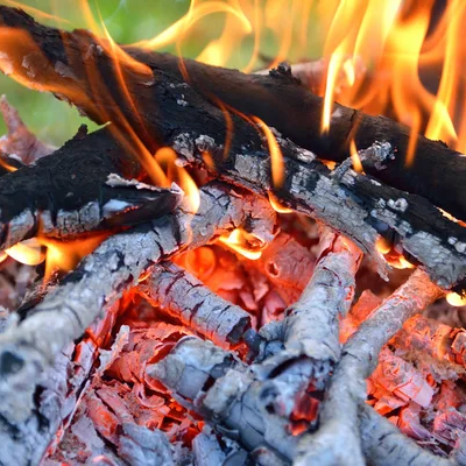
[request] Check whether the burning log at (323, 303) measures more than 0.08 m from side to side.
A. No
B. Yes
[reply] A. No
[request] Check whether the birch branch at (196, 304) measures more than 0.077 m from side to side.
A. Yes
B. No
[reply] B. No
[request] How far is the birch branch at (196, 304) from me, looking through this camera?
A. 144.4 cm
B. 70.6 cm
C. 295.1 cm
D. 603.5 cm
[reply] B. 70.6 cm
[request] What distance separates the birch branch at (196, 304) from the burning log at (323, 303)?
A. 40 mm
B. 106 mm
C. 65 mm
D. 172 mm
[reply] B. 106 mm
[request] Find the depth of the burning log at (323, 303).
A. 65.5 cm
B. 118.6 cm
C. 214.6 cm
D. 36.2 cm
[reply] A. 65.5 cm
